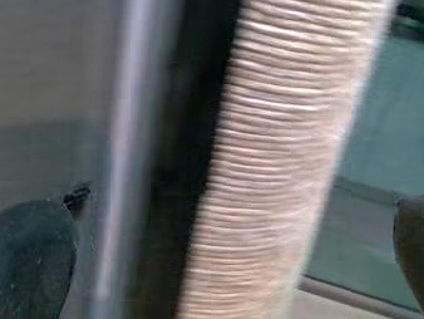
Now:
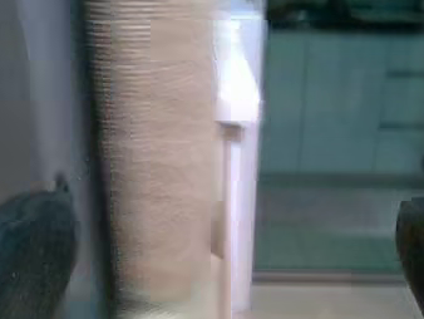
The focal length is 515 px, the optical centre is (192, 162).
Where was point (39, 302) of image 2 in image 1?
on the gripper
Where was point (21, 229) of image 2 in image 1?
on the gripper
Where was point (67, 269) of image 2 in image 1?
on the gripper
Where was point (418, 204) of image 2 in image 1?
on the gripper
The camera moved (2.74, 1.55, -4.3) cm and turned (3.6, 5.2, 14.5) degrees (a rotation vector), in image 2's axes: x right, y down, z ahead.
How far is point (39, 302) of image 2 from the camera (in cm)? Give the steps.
In image 1: it moves with the camera, so can't triangulate
Estimated depth ≈ 8.1 cm
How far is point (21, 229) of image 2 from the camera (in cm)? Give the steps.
In image 1: it moves with the camera, so can't triangulate
Estimated depth ≈ 7.7 cm
